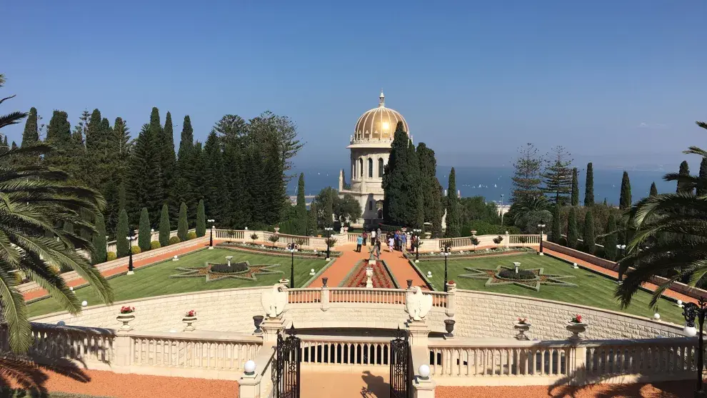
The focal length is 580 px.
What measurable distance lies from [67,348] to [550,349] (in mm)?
10781

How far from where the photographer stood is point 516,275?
31.7 metres

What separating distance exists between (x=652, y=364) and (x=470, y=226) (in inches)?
1591

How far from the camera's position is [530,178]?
75.9 metres

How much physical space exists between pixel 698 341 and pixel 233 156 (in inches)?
1774

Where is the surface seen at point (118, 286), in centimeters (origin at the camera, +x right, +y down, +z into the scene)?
(-1180, 437, 2895)

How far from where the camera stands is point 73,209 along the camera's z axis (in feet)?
47.2

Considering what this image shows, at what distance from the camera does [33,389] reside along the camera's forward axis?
1199cm

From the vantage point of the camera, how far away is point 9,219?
39.2 ft

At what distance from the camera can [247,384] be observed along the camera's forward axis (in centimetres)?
1026

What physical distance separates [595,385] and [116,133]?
213ft

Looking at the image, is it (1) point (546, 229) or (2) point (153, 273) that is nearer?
(2) point (153, 273)

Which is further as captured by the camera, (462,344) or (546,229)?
(546,229)

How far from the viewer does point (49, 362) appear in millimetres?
13023

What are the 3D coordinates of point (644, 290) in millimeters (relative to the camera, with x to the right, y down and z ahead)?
(13921, 4373, 27625)

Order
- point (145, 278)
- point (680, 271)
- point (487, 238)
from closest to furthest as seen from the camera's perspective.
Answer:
point (680, 271)
point (145, 278)
point (487, 238)

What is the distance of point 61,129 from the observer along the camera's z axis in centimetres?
6838

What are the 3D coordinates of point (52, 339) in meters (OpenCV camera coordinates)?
(-6.78, 3.15, 13.02)

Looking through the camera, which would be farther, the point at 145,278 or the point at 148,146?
the point at 148,146

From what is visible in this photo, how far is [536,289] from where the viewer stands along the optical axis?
96.1 feet

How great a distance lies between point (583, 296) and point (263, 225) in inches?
1213

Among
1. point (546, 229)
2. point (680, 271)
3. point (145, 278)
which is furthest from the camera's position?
point (546, 229)

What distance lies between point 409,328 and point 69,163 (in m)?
45.2
